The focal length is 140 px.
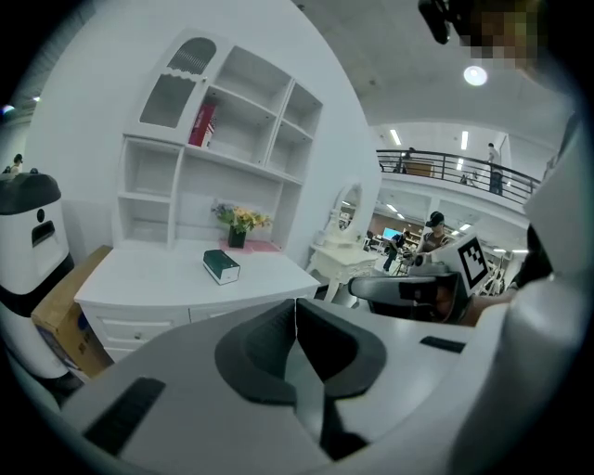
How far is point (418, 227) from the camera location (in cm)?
459.6

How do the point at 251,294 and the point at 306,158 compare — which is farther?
the point at 306,158

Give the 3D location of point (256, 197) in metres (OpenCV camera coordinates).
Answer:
(-0.284, -0.278, 0.999)

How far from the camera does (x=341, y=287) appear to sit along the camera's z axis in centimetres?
224.2

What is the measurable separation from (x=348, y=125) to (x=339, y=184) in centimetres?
70.5

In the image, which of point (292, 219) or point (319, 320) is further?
point (292, 219)

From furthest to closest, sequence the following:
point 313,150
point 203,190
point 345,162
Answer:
1. point 345,162
2. point 313,150
3. point 203,190

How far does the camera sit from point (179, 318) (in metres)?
0.338

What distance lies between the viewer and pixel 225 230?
92.0 centimetres

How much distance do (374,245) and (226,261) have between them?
589.6 cm

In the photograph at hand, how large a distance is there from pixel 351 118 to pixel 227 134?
4.667ft

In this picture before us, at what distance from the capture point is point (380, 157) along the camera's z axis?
401.0 cm

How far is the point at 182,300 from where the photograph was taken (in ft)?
1.147

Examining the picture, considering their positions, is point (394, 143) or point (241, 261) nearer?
point (241, 261)

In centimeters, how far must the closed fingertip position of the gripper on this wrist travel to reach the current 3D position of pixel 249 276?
57.0

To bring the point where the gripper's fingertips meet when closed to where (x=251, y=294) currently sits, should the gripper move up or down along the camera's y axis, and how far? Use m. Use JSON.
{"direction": "down", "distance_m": 0.178}

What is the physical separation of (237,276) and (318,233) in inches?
42.58

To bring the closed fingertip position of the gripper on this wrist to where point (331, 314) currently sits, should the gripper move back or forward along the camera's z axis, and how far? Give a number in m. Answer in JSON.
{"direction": "back", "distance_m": 0.029}

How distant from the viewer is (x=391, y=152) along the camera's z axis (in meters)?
3.712

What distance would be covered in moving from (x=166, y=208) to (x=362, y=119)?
2.260m

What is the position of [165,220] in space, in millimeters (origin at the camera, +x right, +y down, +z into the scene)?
(-783, -86, 670)

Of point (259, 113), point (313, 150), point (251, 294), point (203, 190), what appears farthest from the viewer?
point (313, 150)

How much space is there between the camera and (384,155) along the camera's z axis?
3927 mm

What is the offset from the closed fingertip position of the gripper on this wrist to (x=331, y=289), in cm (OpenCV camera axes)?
(35.0, 48.6, 117.5)

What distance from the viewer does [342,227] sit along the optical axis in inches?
69.35

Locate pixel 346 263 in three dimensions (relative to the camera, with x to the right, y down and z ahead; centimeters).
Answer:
(47.5, 26.3, 123.1)

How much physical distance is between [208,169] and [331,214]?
4.163ft
